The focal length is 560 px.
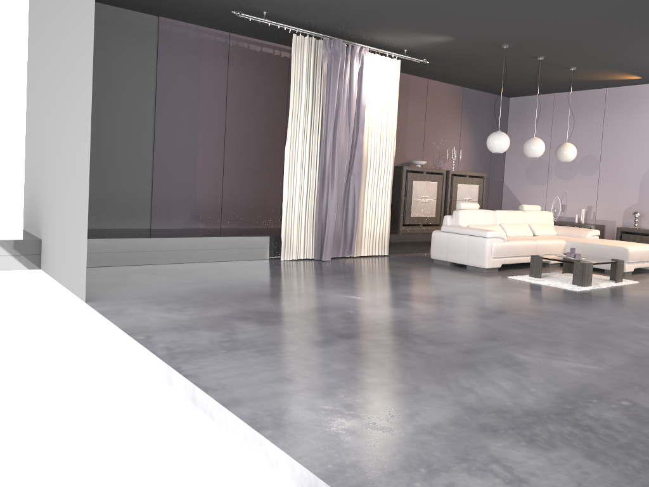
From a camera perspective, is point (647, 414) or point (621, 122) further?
point (621, 122)

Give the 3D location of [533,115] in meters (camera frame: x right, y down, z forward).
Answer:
(4.18, -1.99, 11.20)

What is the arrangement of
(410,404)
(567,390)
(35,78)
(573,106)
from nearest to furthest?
(410,404), (567,390), (35,78), (573,106)

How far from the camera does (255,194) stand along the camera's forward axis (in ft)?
26.7

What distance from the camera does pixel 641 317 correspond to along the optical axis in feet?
16.1

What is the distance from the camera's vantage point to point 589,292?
604 cm

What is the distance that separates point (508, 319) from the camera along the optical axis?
451 centimetres

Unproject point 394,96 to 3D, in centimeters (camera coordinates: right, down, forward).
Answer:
(101, -173, 812)

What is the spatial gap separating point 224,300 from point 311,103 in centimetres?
341

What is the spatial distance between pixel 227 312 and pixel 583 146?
8.51m

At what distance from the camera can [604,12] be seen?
6018 mm

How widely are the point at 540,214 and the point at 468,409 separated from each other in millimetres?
6925

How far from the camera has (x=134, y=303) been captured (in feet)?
14.3

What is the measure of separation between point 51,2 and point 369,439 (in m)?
5.08

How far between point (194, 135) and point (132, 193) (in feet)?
3.72

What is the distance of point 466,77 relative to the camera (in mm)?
9783

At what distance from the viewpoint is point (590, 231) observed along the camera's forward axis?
28.0ft

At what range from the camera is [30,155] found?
6.06 metres

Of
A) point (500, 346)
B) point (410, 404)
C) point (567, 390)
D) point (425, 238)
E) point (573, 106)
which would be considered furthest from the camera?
point (573, 106)

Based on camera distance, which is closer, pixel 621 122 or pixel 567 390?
pixel 567 390

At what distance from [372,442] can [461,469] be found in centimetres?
36

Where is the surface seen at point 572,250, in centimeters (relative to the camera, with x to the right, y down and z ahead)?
(301, 42, 681)

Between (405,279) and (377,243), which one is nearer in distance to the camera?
(405,279)
